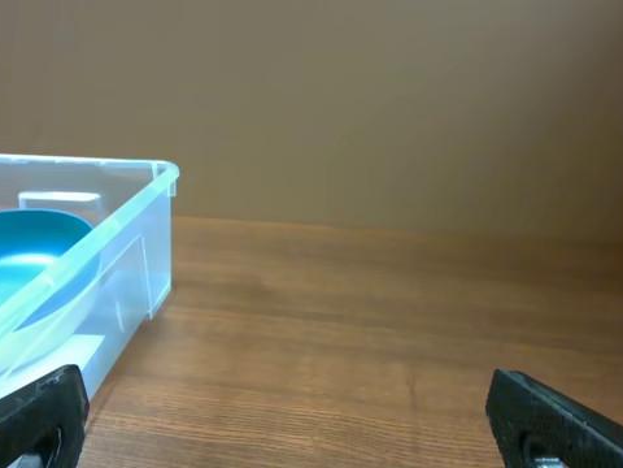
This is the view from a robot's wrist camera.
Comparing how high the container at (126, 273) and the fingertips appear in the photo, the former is higher.
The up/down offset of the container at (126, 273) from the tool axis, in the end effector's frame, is 0.106 metres down.
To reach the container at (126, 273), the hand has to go left.
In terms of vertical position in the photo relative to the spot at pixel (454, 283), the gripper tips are further down.
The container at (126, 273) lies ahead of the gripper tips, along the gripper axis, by 0.233 metres.
